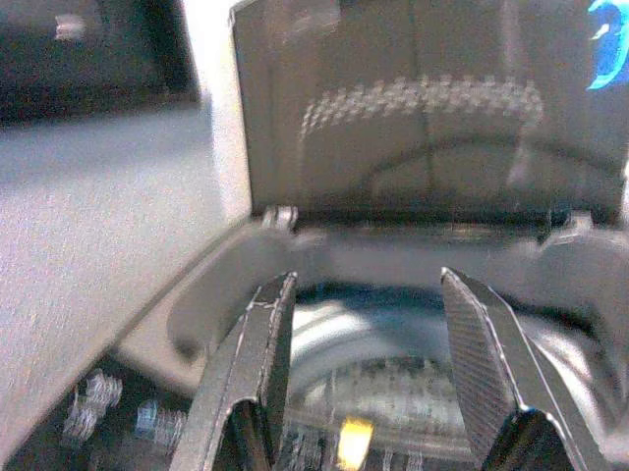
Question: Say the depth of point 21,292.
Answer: It's roughly 0.405 metres from the lens.

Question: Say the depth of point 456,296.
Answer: It's roughly 0.097 metres from the lens.

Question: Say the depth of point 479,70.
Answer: It's roughly 0.423 metres from the lens.

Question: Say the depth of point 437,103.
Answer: It's roughly 0.448 metres from the lens.

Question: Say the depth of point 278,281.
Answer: It's roughly 0.103 metres from the lens.

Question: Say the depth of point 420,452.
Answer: It's roughly 0.207 metres from the lens.

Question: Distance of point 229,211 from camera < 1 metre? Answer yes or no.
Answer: yes

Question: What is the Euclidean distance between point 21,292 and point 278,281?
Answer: It comes to 0.424 metres.

